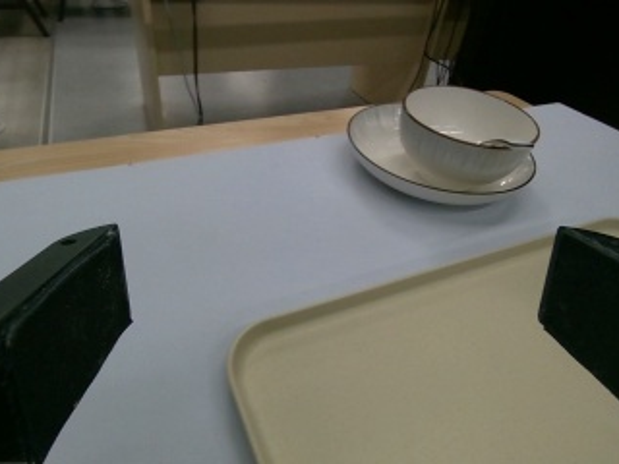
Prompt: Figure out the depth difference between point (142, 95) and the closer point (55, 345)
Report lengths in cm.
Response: 208.1 centimetres

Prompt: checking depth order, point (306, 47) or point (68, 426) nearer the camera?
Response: Point (68, 426)

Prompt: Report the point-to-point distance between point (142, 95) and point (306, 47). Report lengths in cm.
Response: 101.8 centimetres

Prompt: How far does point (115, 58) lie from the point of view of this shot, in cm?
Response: 249.7 centimetres

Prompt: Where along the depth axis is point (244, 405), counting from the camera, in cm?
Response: 21.4 centimetres

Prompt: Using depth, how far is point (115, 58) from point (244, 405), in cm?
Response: 280.3 centimetres

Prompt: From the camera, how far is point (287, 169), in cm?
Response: 41.1 centimetres

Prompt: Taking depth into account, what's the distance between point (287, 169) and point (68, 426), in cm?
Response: 27.9 centimetres

